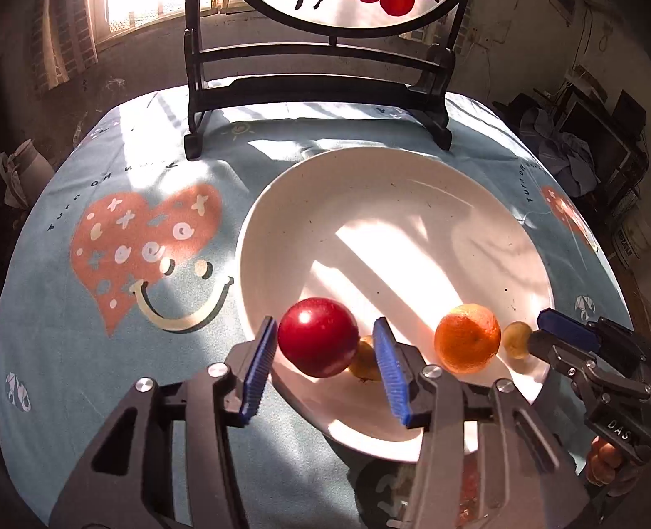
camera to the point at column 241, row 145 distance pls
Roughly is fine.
about 25cm
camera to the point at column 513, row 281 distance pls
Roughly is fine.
about 19cm
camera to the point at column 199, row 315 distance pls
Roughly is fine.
about 15cm
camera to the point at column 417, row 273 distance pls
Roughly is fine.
about 19cm
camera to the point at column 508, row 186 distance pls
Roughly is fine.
about 29cm
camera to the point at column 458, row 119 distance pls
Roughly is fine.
about 39cm
